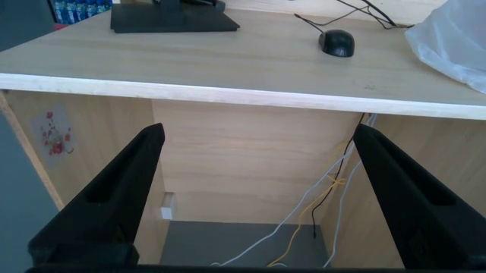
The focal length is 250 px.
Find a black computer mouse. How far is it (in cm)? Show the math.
Pixel: (336, 40)
Edge pixels: (319, 43), (354, 43)
Apparent span = 354 - 319 = 35 px
Physical span ~ 5.6 cm
Distance = focal length * physical span / apparent span = 250 * 5.6 / 35 = 40.0 cm
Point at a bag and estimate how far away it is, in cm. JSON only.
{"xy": [446, 39], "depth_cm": 35.3}
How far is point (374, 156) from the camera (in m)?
0.12
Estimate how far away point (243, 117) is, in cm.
85.2
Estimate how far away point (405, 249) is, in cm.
9.2
